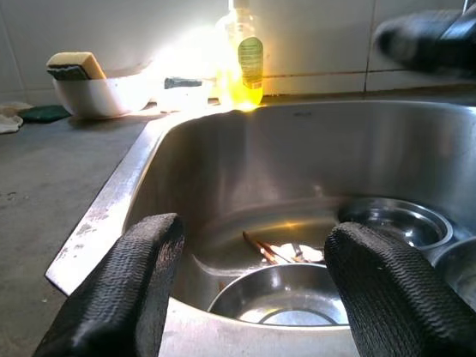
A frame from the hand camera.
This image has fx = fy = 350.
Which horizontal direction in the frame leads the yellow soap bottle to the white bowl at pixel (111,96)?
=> left
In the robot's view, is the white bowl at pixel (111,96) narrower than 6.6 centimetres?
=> yes
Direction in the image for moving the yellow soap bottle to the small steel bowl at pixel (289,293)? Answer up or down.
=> down
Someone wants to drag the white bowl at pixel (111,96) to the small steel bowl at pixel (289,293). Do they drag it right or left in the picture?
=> right
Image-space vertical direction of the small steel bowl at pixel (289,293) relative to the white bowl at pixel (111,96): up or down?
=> down
